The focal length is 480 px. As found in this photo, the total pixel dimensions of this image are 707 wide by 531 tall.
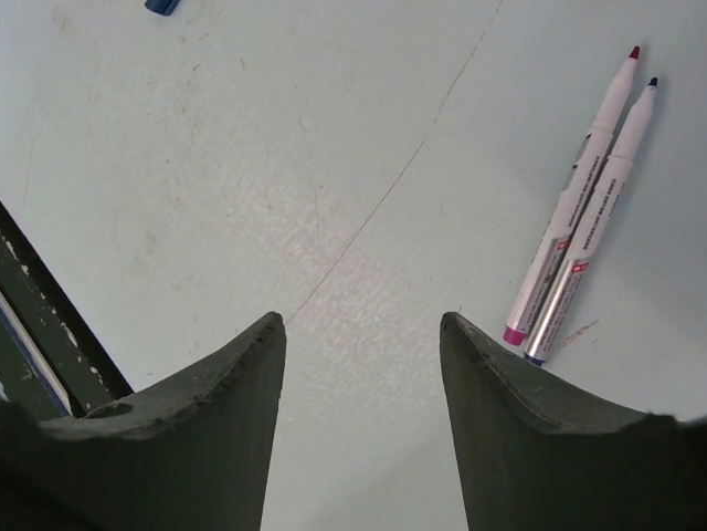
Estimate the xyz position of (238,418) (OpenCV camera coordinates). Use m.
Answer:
(-0.023, 0.031, 0.096)

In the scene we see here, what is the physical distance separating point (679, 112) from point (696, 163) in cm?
2.1

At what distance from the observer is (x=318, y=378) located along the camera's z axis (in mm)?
282

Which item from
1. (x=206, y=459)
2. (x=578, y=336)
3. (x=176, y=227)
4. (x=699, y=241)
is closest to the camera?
(x=206, y=459)

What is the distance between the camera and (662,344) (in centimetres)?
19.7

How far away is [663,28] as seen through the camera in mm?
183

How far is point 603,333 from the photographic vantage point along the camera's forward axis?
0.679 ft

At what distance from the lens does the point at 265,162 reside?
28.0 cm

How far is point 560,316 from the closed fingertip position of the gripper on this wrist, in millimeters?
106

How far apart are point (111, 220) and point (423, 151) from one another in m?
0.242

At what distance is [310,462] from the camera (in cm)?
29.2

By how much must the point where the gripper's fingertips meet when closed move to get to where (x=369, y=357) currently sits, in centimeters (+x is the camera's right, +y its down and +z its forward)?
(0.7, 3.3, 11.5)

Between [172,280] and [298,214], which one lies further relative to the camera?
[172,280]

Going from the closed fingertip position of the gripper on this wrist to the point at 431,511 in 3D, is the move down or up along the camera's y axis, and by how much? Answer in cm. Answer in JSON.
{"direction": "down", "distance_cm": 11.7}

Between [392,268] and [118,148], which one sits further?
[118,148]

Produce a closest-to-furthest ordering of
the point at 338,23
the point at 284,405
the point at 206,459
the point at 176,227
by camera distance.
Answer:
1. the point at 206,459
2. the point at 338,23
3. the point at 284,405
4. the point at 176,227

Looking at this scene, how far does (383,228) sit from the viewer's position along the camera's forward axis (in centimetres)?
25.0

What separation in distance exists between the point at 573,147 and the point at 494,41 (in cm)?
6.0

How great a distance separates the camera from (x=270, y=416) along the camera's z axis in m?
0.128

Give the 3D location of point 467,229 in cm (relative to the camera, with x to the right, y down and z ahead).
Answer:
(5.5, -1.7, 22.9)

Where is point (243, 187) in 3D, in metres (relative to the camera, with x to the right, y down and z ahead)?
(-0.066, -0.047, 0.290)

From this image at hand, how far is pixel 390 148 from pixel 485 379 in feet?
0.565

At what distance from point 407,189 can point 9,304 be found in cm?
39.1

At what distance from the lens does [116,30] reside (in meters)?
0.323

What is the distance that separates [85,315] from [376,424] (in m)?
0.256

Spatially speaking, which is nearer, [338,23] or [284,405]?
[338,23]

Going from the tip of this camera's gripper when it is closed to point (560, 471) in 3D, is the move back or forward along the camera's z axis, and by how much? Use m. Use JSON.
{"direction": "back", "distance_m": 0.093}
